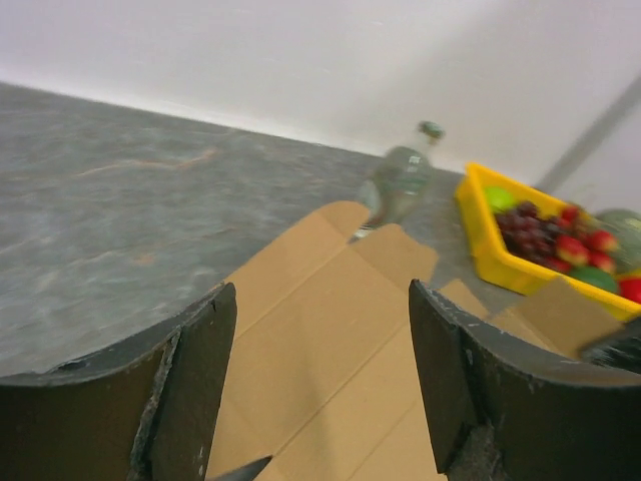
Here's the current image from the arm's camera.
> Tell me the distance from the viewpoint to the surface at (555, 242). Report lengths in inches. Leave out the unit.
24.2
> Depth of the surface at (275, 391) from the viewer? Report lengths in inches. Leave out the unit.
11.8
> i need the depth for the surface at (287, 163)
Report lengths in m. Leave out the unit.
0.581
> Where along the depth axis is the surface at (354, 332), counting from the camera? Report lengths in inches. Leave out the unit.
12.9
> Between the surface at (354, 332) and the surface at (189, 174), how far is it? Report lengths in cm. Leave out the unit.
29.2
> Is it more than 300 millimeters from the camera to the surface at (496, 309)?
Yes.
